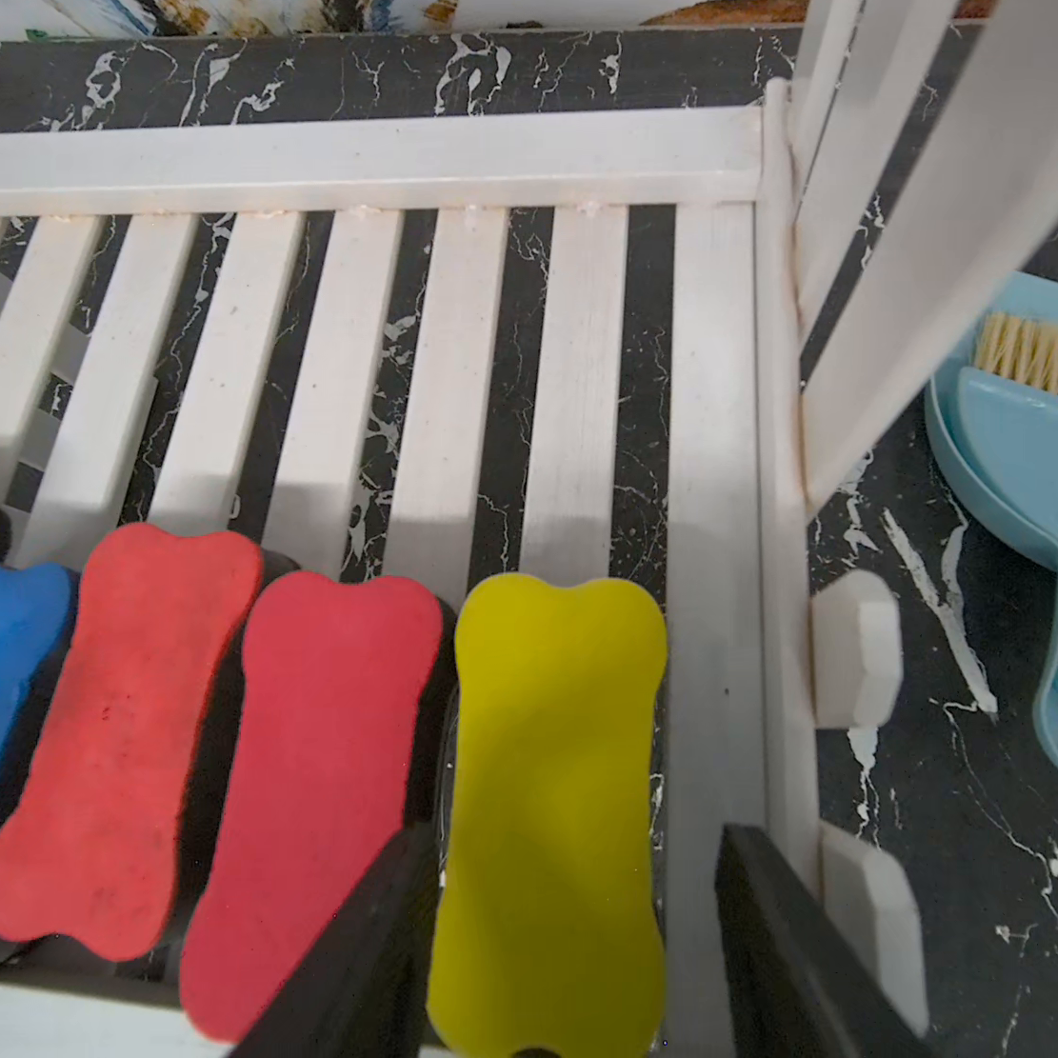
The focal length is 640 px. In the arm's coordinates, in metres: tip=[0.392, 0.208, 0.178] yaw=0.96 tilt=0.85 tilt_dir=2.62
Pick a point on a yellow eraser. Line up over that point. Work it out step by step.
Yellow eraser: at (546, 968)
Where the gripper would land: (589, 850)
Gap right in the image ≈ -0.007 m
Gap up in the image ≈ -0.016 m
Image right, in the arm's axes = (cos(yaw), sin(yaw)) = (cos(0.96), sin(0.96)) = (0.574, 0.819)
Image up, in the arm's axes = (-sin(yaw), cos(yaw)) = (-0.819, 0.574)
Move = gap right · image right + gap up · image up = -0.007 · (0.574, 0.819) + (-0.016) · (-0.819, 0.574) = (0.009, -0.015) m
Target = tip + move = (0.392, 0.208) + (0.009, -0.015) = (0.401, 0.193) m
Distance to move = √(0.009² + (-0.015)²) = 0.017 m
Lined up already (within 0.02 m)? 0.017 < 0.02, so yes
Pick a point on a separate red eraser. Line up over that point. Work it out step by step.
Separate red eraser: at (349, 663)
Where the gripper would land: (589, 850)
Gap right in the image ≈ -0.044 m
Gap up in the image ≈ 0.028 m
Image right, in the arm's axes = (cos(yaw), sin(yaw)) = (cos(0.96), sin(0.96)) = (0.574, 0.819)
Image up, in the arm's axes = (-sin(yaw), cos(yaw)) = (-0.819, 0.574)
Move = gap right · image right + gap up · image up = -0.044 · (0.574, 0.819) + 0.028 · (-0.819, 0.574) = (-0.048, -0.020) m
Target = tip + move = (0.392, 0.208) + (-0.048, -0.020) = (0.344, 0.188) m
Distance to move = √((-0.048)² + (-0.020)²) = 0.052 m
Lined up already (within 0.02 m)? 0.052 ≥ 0.02, so no
